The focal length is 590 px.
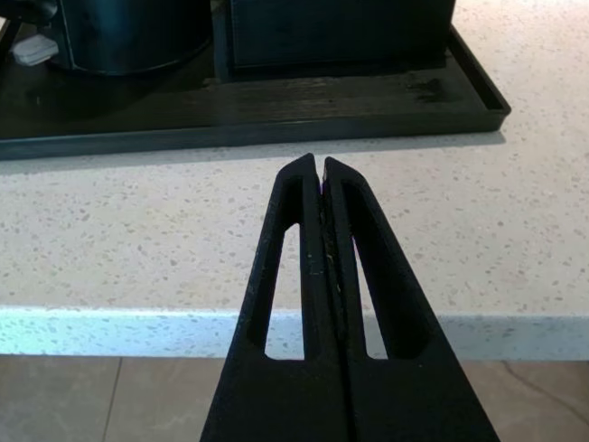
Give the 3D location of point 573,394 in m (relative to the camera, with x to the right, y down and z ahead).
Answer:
(0.547, 0.341, 1.181)

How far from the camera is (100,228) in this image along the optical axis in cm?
33.3

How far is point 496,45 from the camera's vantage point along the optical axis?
48.3 cm

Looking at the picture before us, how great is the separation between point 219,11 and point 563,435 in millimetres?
1031

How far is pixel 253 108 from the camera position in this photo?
0.407 meters

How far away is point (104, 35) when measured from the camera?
40.6 cm

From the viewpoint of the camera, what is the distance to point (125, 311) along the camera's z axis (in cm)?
29.0

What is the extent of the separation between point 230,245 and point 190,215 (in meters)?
0.035

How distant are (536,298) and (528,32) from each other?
0.958 feet

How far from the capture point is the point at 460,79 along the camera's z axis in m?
0.436

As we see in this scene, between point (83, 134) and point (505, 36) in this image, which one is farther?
point (505, 36)

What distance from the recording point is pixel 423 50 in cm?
45.4

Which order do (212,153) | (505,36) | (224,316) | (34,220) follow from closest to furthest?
1. (224,316)
2. (34,220)
3. (212,153)
4. (505,36)

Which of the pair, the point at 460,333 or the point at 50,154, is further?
the point at 50,154

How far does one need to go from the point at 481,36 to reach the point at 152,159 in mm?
297

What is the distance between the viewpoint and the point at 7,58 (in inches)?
17.41

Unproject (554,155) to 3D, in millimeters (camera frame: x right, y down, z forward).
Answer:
(166, -42, 383)

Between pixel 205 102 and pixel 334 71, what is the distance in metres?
0.102

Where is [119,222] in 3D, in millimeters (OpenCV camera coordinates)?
(-102, 1, 338)

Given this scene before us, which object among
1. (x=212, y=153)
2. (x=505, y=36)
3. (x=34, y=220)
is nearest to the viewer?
(x=34, y=220)

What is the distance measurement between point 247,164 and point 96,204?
0.096m

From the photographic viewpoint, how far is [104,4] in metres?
0.393

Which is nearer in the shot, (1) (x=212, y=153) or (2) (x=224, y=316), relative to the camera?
(2) (x=224, y=316)
